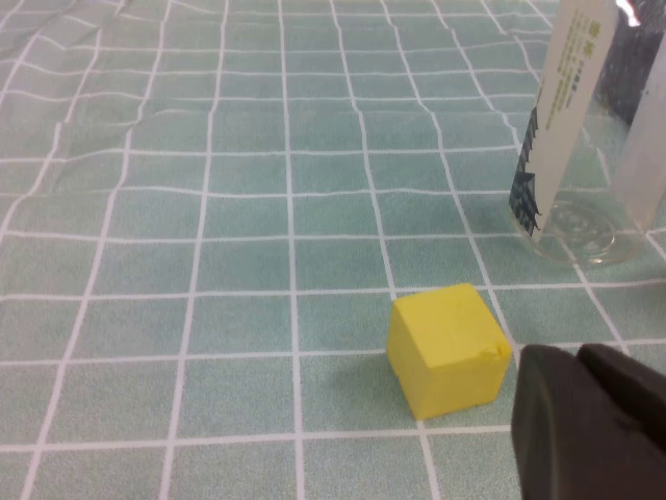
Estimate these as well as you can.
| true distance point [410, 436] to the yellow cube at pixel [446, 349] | 0.04 m. |
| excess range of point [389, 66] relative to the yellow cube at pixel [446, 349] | 0.26 m. |
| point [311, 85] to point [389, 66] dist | 0.07 m. |
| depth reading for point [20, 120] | 0.41 m. |
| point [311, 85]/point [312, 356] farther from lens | Point [311, 85]. |
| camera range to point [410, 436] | 0.24 m. |
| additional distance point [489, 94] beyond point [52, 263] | 0.15 m. |
